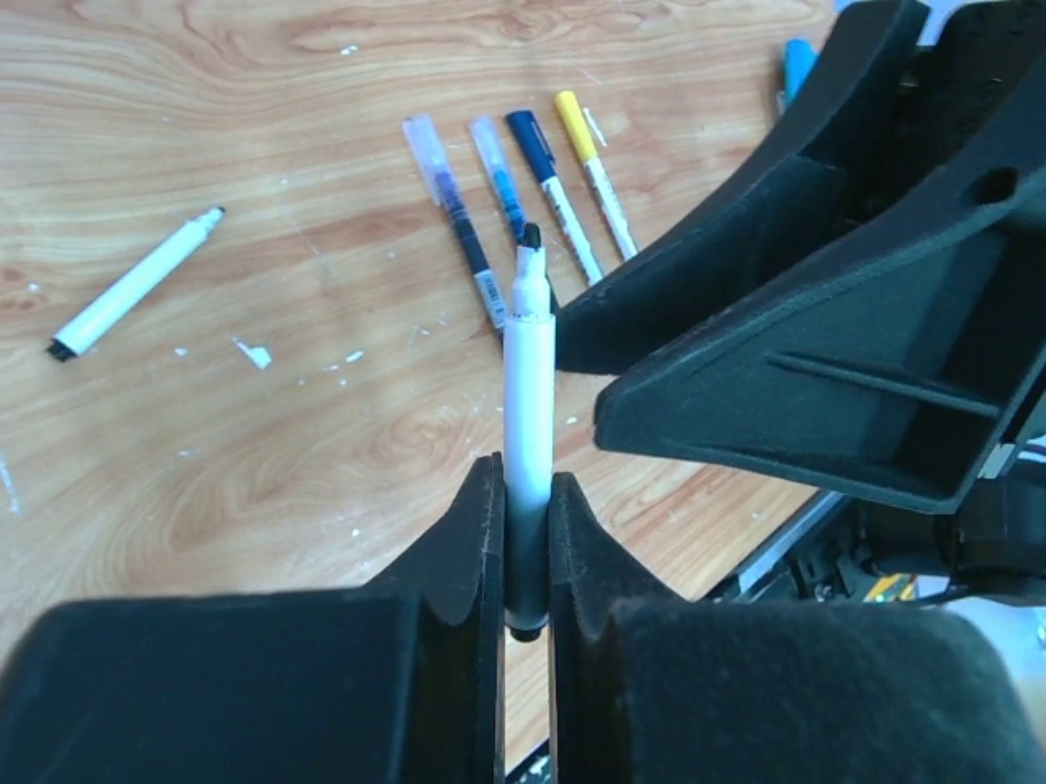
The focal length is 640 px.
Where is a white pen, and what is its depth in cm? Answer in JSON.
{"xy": [95, 319], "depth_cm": 22.8}
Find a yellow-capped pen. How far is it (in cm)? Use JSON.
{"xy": [567, 106], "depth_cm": 37.4}
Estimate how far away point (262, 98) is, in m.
0.28
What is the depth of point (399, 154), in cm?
31.6
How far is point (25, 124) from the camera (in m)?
0.23
